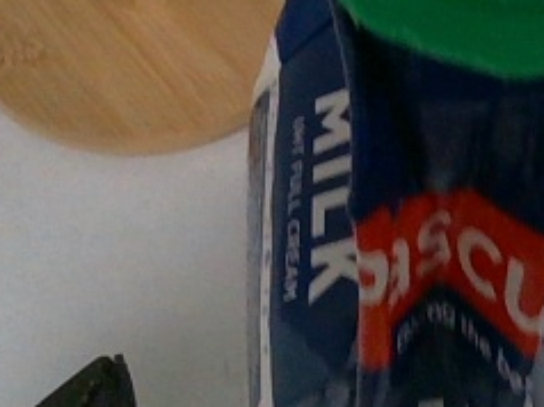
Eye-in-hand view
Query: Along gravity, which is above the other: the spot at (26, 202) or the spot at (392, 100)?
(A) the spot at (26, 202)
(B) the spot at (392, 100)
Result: B
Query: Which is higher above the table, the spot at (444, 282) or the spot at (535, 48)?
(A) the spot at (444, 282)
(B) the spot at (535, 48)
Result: B
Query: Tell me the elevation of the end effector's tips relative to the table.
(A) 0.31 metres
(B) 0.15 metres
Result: B
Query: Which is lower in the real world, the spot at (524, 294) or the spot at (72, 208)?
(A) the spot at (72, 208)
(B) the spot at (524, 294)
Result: A
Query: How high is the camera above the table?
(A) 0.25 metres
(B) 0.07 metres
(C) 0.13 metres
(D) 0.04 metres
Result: A
